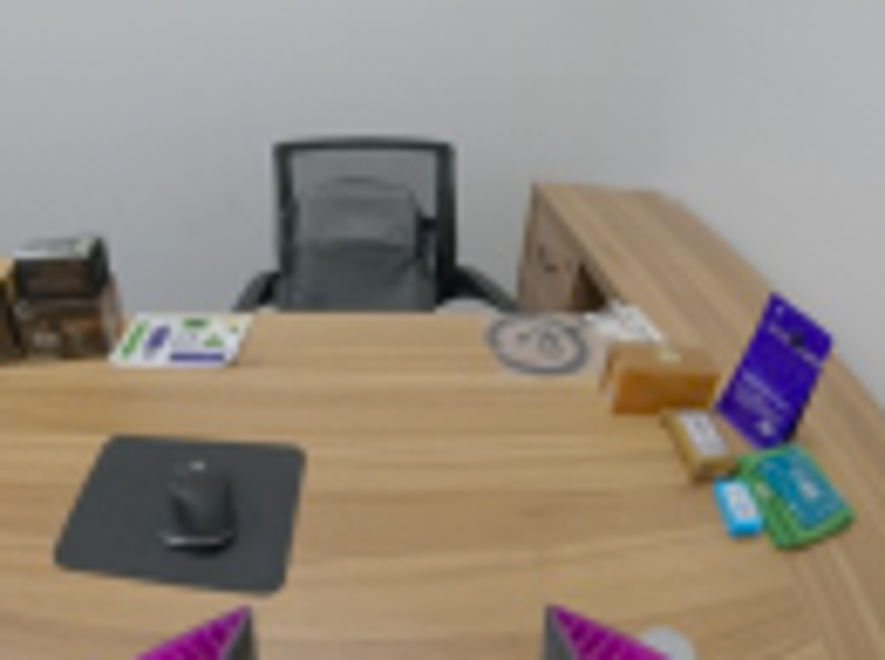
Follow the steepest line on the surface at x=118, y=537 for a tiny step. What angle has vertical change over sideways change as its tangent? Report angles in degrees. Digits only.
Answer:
1
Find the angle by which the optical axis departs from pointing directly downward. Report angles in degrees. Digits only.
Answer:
59
